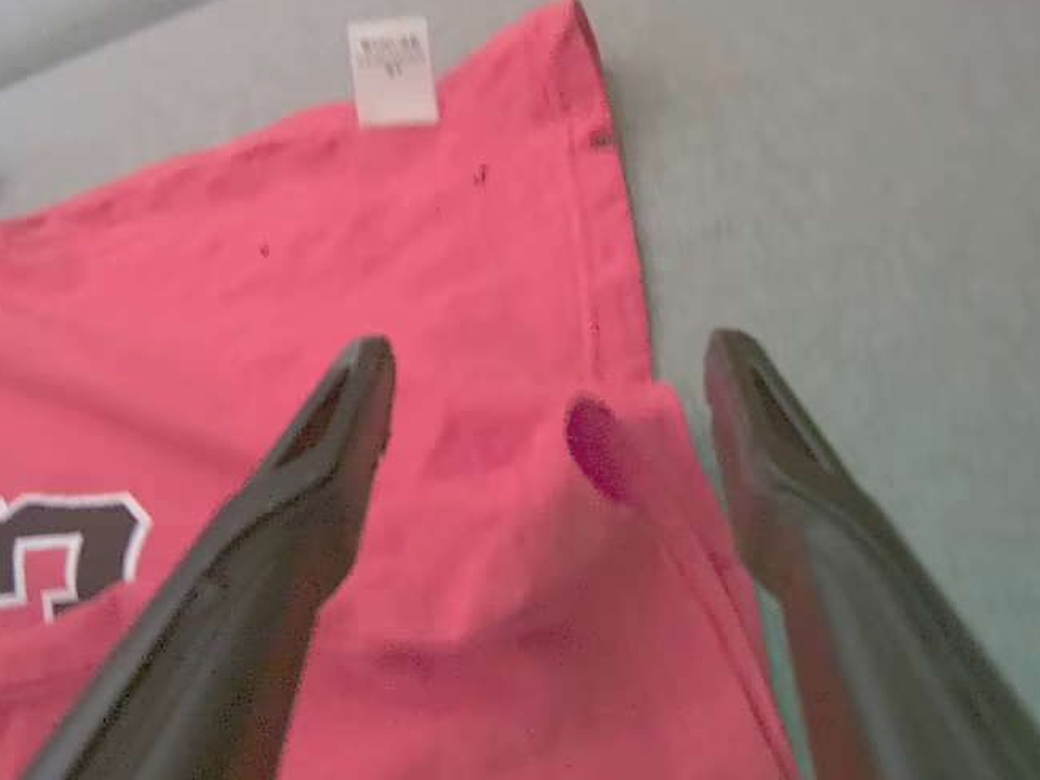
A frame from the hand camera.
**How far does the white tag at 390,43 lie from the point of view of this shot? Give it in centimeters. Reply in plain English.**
The white tag at 390,43 sits 25.1 centimeters from the camera.

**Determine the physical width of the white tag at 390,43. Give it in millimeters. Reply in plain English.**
For the white tag at 390,43, the width is 25 millimeters.

